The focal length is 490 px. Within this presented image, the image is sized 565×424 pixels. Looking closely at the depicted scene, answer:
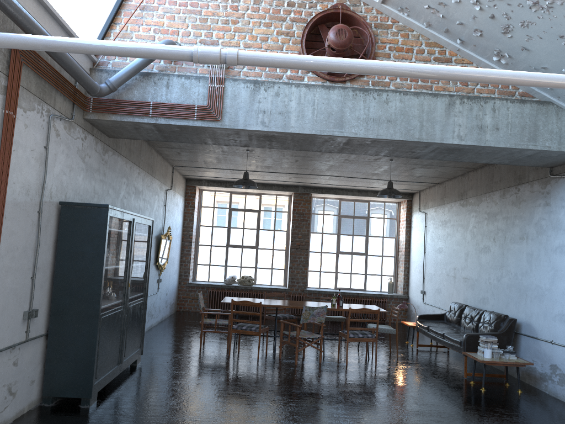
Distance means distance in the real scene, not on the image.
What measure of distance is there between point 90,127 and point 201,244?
8940mm

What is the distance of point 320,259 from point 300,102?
9.48 metres

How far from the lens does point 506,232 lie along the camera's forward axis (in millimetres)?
8917

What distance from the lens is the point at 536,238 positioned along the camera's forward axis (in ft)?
26.0

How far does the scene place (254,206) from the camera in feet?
50.6

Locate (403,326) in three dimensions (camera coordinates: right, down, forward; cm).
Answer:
(346, 326, 1399)

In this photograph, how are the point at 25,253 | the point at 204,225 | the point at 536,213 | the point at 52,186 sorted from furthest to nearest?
the point at 204,225, the point at 536,213, the point at 52,186, the point at 25,253

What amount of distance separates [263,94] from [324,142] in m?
1.08

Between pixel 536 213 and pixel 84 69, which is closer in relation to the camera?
pixel 84 69

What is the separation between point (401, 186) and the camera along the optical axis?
44.3ft

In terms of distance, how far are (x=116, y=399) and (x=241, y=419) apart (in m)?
1.57

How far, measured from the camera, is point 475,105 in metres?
6.49

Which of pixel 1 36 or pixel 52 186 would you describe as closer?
pixel 1 36

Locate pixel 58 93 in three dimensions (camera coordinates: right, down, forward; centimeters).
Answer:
(-253, -133, 552)

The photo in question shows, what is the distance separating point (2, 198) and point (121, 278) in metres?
2.35

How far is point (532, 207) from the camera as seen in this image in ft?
26.5

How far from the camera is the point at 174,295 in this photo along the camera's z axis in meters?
13.8

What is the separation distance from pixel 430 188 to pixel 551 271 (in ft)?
19.7

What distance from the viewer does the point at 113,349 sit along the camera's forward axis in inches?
248

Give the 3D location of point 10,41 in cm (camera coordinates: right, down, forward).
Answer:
(-172, -108, 310)

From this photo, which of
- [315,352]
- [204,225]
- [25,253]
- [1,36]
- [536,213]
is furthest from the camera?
[204,225]

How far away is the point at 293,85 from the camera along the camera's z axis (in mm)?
6422

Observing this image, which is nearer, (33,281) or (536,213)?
(33,281)
